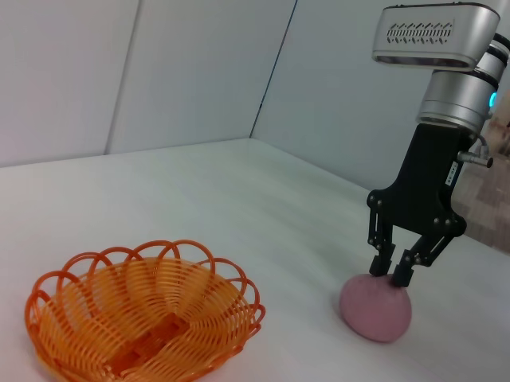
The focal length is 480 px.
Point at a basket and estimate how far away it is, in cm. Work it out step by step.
Position in the image: (158, 318)
Endpoints: (25, 315), (263, 308)
Size in pixels = √((263 - 25)² + (315 - 308)²) = 238 px
True size ≈ 16.7 cm
Depth = focal length · true size / size in pixels = 480 · 16.7 / 238 = 33.7 cm
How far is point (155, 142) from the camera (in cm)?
68.0
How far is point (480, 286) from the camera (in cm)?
61.2
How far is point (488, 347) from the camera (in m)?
0.48
